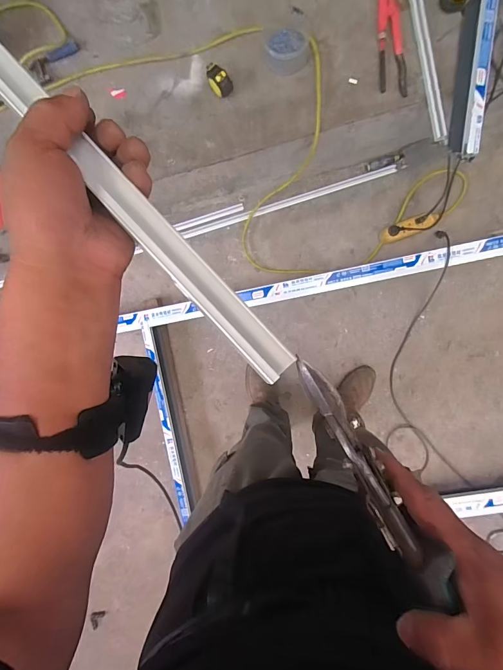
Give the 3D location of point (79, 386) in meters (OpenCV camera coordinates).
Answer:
(-0.110, 0.033, 0.229)

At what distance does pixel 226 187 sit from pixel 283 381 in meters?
0.657

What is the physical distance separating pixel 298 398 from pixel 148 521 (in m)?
0.728

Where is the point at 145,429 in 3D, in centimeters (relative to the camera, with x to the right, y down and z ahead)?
(-40.1, 35.7, 135.0)

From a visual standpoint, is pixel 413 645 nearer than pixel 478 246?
Yes

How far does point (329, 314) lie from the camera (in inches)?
47.11

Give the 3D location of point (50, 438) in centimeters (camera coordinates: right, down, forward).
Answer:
(-12.4, 6.4, 22.1)

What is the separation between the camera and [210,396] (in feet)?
4.160

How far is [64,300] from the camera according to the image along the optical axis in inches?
8.41

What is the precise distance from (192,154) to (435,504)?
0.929m

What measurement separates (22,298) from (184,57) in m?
0.956

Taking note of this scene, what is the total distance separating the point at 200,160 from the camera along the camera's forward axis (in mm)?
920

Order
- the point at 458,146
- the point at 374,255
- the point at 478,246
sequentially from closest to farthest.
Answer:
the point at 458,146
the point at 478,246
the point at 374,255

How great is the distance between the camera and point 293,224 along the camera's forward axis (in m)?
1.184

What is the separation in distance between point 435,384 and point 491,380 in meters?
0.161

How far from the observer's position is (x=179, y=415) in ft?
4.183

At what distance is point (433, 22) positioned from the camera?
2.709 ft

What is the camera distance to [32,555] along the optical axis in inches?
8.49

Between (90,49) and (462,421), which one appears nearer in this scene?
(90,49)

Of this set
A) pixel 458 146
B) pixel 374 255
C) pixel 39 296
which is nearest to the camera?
pixel 39 296

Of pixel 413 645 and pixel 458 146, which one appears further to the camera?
pixel 458 146

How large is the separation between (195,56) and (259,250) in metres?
0.539

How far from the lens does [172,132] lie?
0.906m
